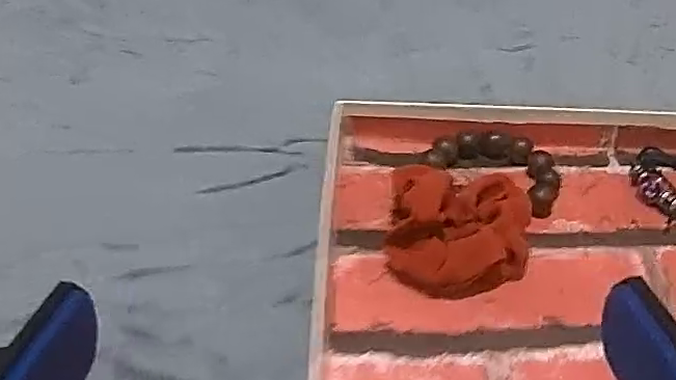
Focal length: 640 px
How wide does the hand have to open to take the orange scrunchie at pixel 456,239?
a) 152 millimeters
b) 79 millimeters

b)

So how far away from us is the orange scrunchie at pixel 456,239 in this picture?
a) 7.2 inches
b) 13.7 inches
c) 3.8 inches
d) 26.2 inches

b)

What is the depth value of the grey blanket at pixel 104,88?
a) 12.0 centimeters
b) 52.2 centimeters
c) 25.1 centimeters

b)

